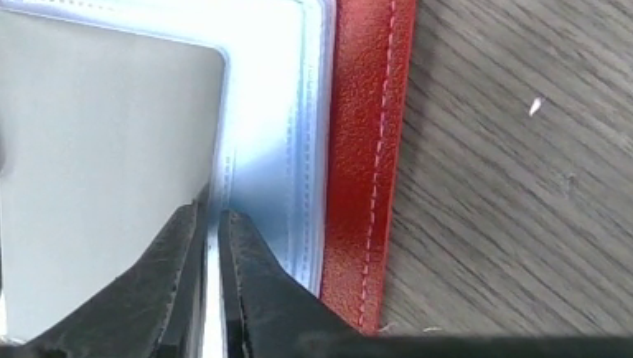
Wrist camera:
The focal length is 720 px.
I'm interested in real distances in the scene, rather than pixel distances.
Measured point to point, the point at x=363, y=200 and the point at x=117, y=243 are 58mm apart.
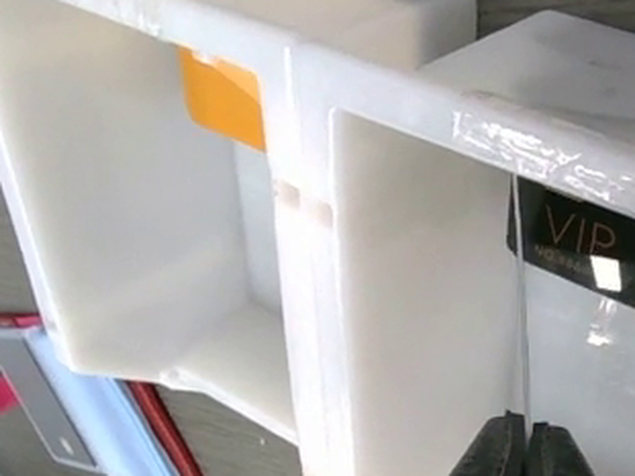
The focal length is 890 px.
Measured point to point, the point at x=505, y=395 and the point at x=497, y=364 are 19mm apart.
